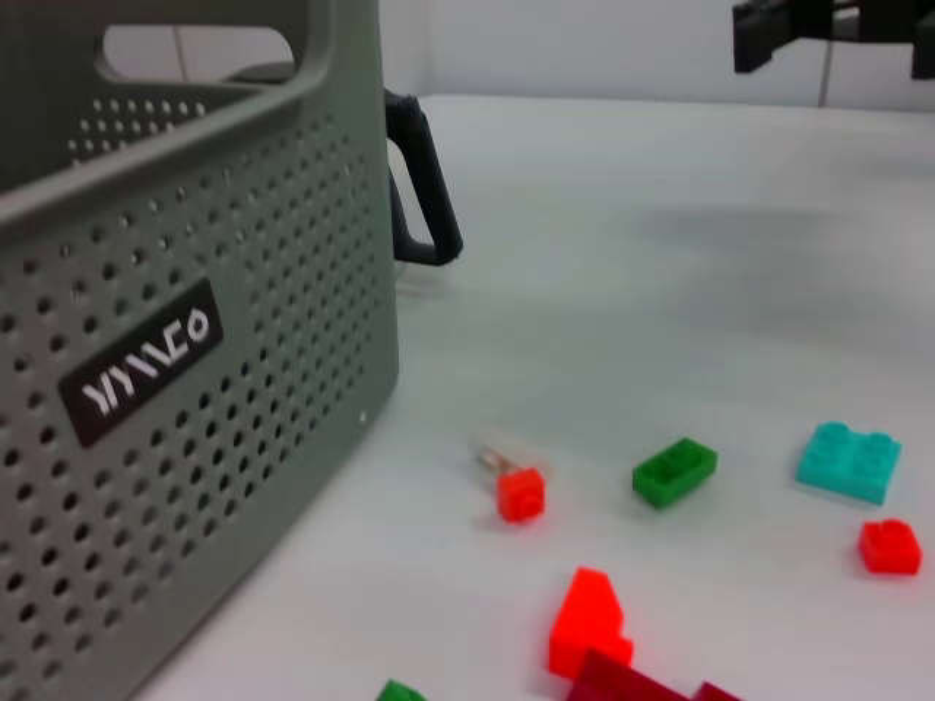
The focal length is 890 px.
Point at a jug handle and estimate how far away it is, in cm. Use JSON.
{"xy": [421, 181], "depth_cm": 46.9}
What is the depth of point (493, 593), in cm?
30.3
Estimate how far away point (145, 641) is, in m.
0.260
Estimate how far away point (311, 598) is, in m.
0.306
